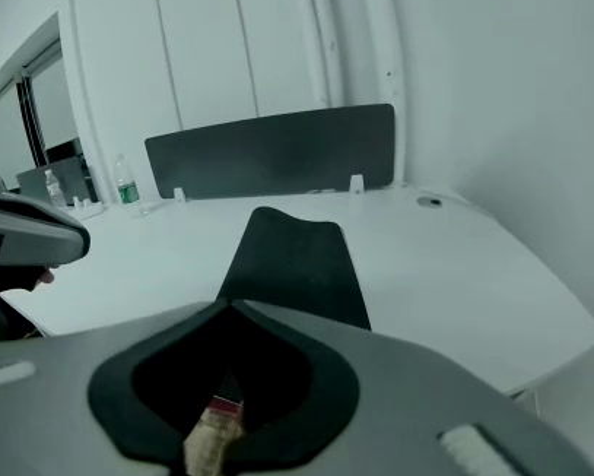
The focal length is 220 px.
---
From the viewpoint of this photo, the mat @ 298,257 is 42 centimeters away.
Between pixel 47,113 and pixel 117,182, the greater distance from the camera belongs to pixel 47,113.
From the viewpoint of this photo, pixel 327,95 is 57 centimeters away.
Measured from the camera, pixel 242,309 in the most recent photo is 10 centimeters away.
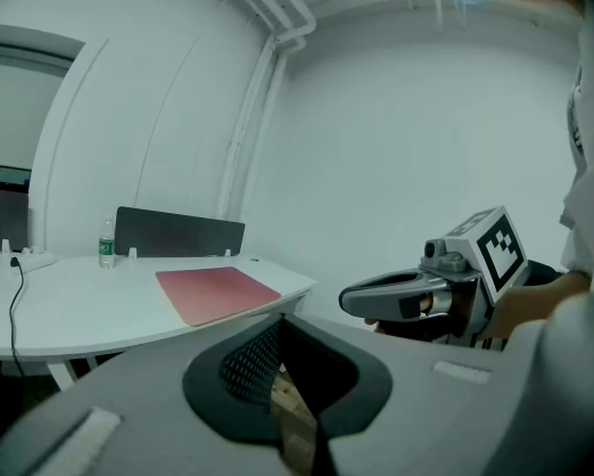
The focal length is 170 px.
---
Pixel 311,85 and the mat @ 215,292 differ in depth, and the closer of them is the mat @ 215,292.
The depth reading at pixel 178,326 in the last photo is 37 centimeters.
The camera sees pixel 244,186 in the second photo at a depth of 123 centimeters.
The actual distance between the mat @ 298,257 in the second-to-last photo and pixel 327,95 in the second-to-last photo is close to 47 centimeters.
